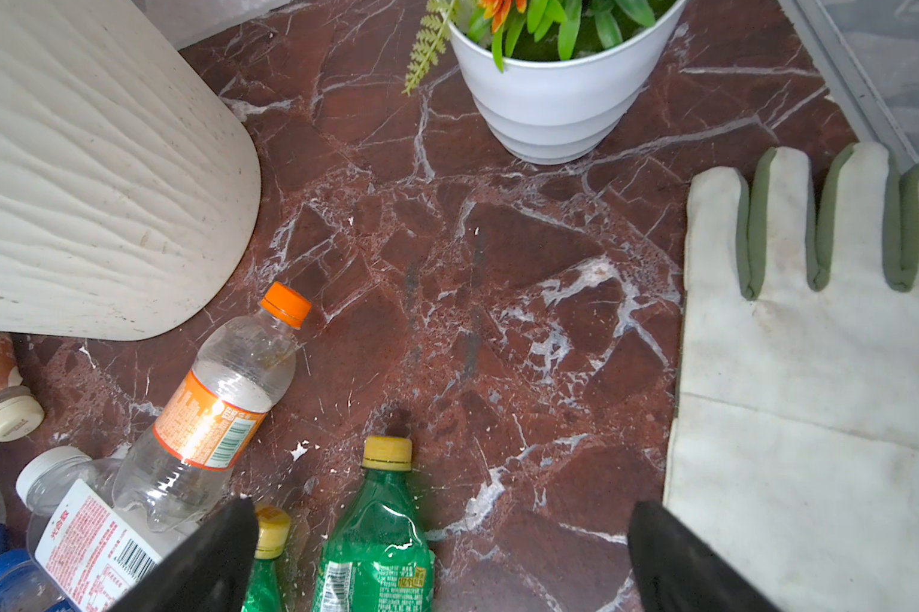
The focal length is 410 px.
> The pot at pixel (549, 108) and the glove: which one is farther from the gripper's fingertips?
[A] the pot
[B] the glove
B
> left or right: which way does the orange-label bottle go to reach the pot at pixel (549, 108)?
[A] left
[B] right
B
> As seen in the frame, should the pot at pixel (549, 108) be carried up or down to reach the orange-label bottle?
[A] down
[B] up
A
